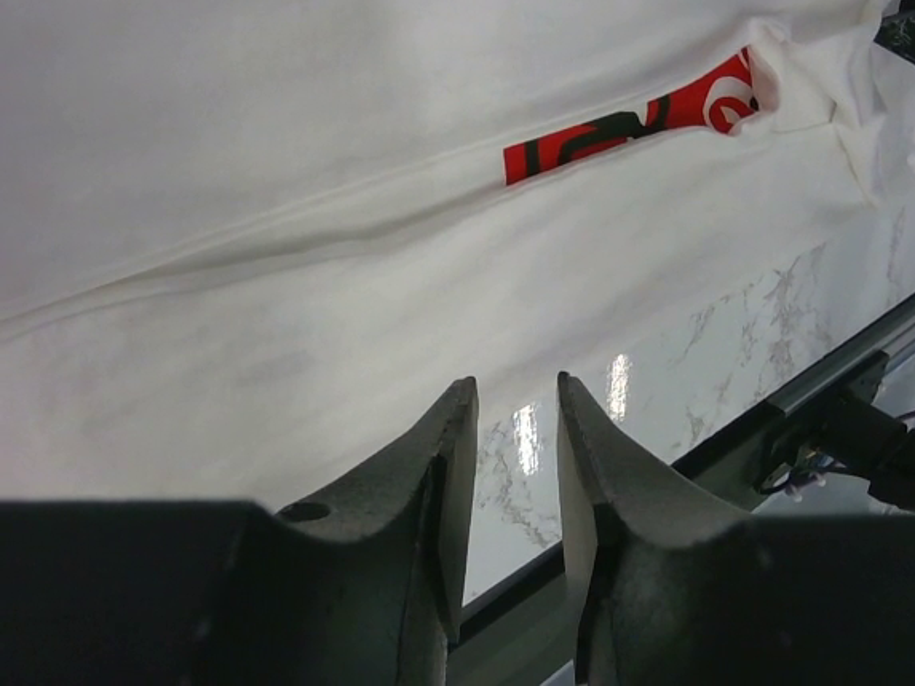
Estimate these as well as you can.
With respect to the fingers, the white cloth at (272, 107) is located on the left.
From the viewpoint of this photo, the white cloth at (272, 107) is 19.0 centimetres away.
